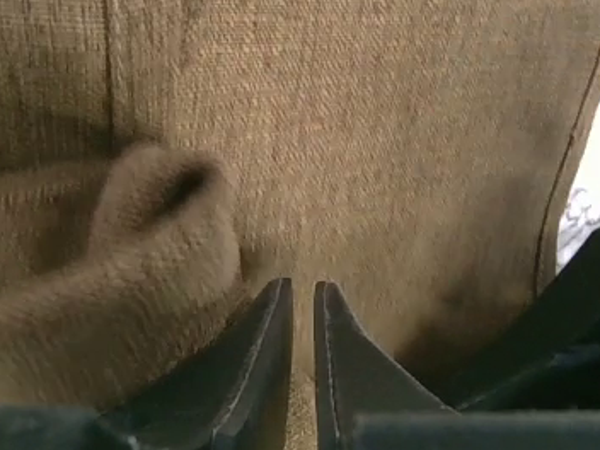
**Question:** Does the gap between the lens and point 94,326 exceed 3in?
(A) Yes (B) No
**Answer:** A

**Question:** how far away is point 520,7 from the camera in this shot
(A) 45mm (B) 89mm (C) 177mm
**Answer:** C

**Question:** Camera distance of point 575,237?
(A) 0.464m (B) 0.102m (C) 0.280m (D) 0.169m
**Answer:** C

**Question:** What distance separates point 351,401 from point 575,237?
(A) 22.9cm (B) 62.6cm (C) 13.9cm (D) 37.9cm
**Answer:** A

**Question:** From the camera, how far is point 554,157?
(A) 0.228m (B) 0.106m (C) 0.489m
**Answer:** A

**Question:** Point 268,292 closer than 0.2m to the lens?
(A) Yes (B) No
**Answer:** A

